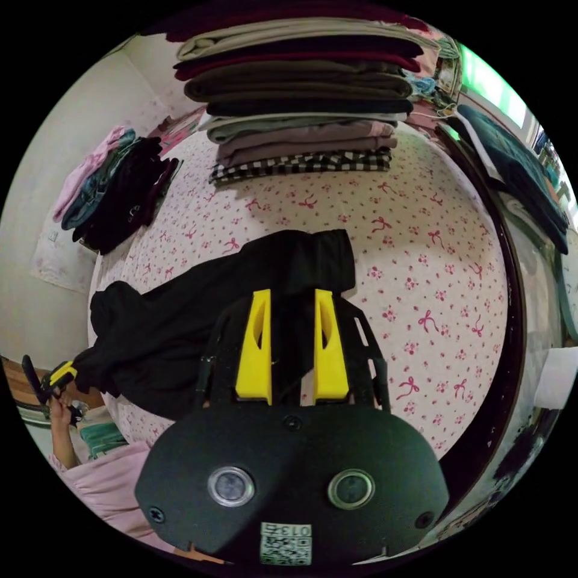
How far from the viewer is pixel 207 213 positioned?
12.03 inches

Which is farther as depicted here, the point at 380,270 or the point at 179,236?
the point at 179,236

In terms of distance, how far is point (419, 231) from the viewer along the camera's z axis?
205mm

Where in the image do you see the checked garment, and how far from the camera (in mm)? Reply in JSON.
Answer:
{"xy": [301, 164], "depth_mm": 264}

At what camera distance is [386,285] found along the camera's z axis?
200 mm

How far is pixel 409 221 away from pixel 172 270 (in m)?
0.436

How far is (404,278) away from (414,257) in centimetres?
3.9

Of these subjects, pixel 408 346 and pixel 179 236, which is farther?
pixel 179 236

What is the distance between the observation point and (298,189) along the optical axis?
27.0 cm

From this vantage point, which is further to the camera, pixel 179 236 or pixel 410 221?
pixel 179 236

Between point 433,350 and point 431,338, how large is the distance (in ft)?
0.055

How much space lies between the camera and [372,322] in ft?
0.639

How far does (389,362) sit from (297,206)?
0.875 ft

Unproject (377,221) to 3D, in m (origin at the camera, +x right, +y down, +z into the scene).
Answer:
(0.138, -0.109, 0.223)

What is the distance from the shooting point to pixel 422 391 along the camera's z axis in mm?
154

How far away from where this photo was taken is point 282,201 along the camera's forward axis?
0.269 m

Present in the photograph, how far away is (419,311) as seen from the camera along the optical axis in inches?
7.13

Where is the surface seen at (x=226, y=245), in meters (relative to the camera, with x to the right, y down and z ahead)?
(-0.104, -0.082, 0.270)
